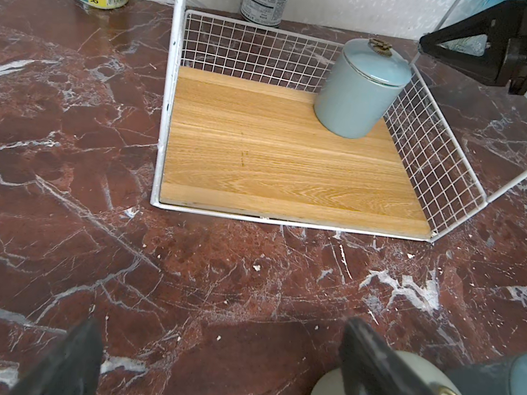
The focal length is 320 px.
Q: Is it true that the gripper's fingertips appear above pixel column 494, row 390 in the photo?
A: Yes.
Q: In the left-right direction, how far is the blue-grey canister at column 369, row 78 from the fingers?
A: Right 16.1 cm.
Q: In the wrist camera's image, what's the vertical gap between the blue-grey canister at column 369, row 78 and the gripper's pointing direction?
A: Up 0.2 cm.
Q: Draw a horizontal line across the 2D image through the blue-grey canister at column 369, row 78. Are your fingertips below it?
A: Yes.
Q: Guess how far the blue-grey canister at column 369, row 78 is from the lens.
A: 34.4 cm.
